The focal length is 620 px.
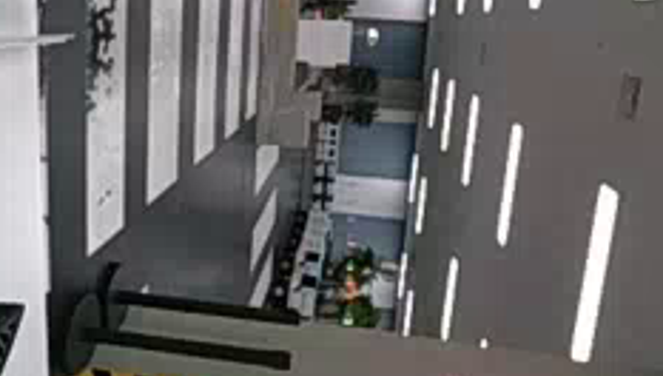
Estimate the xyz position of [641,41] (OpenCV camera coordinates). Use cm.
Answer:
(181.9, -88.0, 387.7)

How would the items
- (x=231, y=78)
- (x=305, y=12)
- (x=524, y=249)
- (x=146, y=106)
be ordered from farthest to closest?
(x=305, y=12)
(x=524, y=249)
(x=231, y=78)
(x=146, y=106)

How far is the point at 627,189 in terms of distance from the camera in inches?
154.85

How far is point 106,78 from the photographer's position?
248.8 centimetres

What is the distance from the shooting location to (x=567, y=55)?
5150 millimetres

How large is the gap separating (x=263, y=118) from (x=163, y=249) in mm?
3262

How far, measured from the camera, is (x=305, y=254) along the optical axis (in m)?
10.517

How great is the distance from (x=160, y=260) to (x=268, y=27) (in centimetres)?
372.9

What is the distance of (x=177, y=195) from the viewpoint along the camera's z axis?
3.790 metres

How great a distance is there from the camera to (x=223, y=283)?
554.3cm

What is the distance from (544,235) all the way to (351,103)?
8.168 m

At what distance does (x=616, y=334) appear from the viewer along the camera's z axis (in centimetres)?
393.0

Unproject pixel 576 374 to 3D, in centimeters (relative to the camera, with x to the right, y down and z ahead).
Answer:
(107.9, 83.1, 300.8)

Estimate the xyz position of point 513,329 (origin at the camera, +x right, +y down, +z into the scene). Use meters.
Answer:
(1.621, 1.271, 5.997)

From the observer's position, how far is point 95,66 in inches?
92.44

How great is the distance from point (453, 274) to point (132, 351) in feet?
22.196

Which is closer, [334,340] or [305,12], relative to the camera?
[334,340]

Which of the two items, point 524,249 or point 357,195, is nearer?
point 524,249

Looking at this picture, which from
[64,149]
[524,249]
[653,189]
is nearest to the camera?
[64,149]

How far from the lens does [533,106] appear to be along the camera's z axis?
19.589 ft

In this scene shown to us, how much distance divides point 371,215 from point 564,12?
864.3cm

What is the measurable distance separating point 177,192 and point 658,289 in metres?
2.693

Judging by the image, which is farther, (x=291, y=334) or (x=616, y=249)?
(x=616, y=249)
